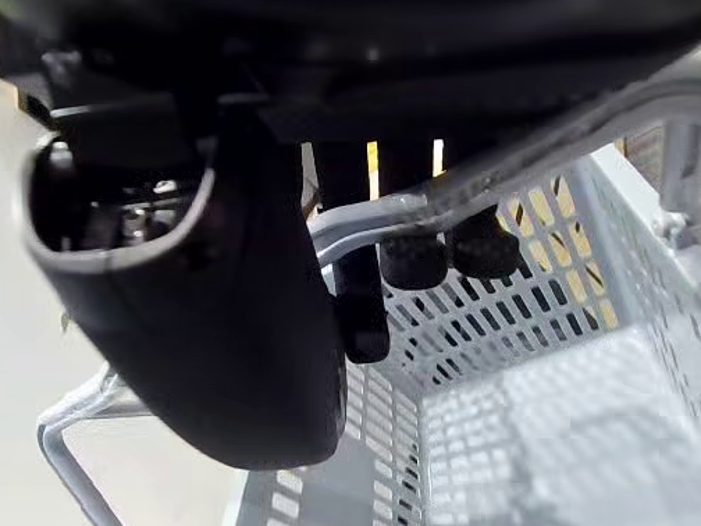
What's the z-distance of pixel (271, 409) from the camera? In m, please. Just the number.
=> 0.077
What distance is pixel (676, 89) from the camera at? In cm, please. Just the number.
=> 5.8
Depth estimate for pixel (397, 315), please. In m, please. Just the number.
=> 0.364
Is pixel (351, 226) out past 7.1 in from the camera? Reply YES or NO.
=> NO
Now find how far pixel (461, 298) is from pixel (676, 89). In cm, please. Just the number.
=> 29.1
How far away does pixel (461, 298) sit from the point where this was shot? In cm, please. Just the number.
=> 34.1
